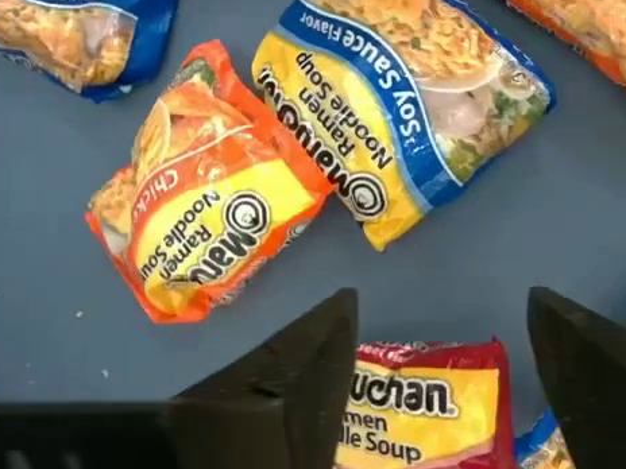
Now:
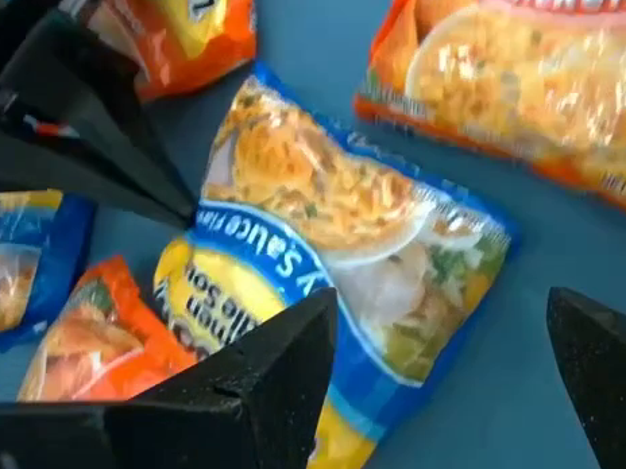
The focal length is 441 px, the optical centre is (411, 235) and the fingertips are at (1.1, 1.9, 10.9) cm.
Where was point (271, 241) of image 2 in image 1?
[379, 59]
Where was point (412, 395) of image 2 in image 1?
[455, 190]
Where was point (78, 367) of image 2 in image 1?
[201, 128]
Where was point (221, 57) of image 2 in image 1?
out of view
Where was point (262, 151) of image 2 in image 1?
out of view
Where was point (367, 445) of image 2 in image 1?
[419, 213]
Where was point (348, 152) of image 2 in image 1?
[447, 3]
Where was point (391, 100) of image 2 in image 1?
out of view
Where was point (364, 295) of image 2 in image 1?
[442, 115]
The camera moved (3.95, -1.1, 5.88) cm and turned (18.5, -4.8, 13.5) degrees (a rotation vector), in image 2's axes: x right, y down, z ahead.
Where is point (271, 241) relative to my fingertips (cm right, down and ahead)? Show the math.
Same point in image 1: (379, 59)
Lens distortion: small
Corrected for the turn = (379, 59) rotated by (-18.5, 4.8, -13.5) degrees = (396, 216)
Parallax in x = 396 - 271 = 125 px
Pixels from centre = 396 - 411 = -15 px
Depth = (focal length * move right - pixels from centre * move ahead) / parallax = (441 * 3.95 - (-15) * 5.88) / 125 = (1741.95 - (-88.2)) / 125 = 1830.15 / 125 = 14.6 cm
Right of the camera = (x - centre x) * depth / focal length = (271 - 411) * 14.6 / 441 = -4.6 cm
Down from the camera = (y - centre y) * depth / focal length = (241 - 235) * 14.6 / 441 = 0.2 cm
Offset = (right, down, depth) - fingertips = (-4.6, 0.2, 14.6) - (1.1, 1.9, 10.9) = (-5.7, -1.7, 3.7) cm
Would the fingertips close on that exact spot? no
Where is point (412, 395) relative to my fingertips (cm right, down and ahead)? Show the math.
Same point in image 1: (455, 190)
Lens distortion: small
Corrected for the turn = (455, 190) rotated by (-18.5, 4.8, -13.5) degrees = (499, 319)
Parallax in x = 499 - 412 = 87 px
Pixels from centre = 499 - 411 = 88 px
Depth = (focal length * move right - pixels from centre * move ahead) / parallax = (441 * 3.95 - 88 * 5.88) / 87 = (1741.95 - 517.44) / 87 = 1224.51 / 87 = 14.1 cm
Right of the camera = (x - centre x) * depth / focal length = (412 - 411) * 14.1 / 441 = 0.0 cm
Down from the camera = (y - centre y) * depth / focal length = (395 - 235) * 14.1 / 441 = 5.1 cm
Offset = (right, down, depth) - fingertips = (0.0, 5.1, 14.1) - (1.1, 1.9, 10.9) = (-1.1, 3.2, 3.2) cm
Would the fingertips close on that exact spot? no
